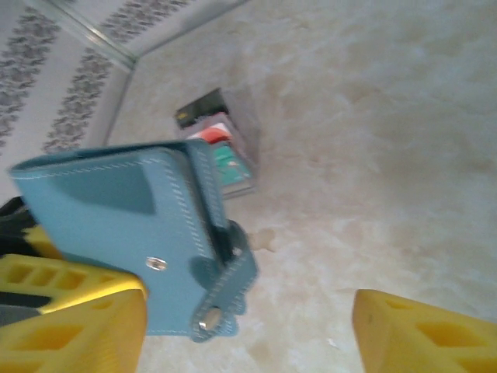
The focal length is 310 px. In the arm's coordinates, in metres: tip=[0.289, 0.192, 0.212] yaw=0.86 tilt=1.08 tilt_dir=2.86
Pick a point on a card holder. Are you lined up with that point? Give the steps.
Card holder: at (135, 209)
Spot straight below the gripper: (410, 328)
Offset right in the image ≈ -0.038 m
Offset up in the image ≈ 0.035 m
Image right, in the arm's axes = (cos(yaw), sin(yaw)) = (cos(0.86), sin(0.86)) = (0.652, 0.758)
Image up, in the arm's axes = (-sin(yaw), cos(yaw)) = (-0.758, 0.652)
Move = offset right * image right + offset up * image up = -0.038 * (0.652, 0.758) + 0.035 * (-0.758, 0.652) = (-0.051, -0.006) m
Target = tip + move = (0.289, 0.192) + (-0.051, -0.006) = (0.238, 0.186) m
Distance to move = sqrt((-0.051)^2 + (-0.006)^2) = 0.051 m
Lined up (within 0.02 m)? 0.051 >= 0.02, so no
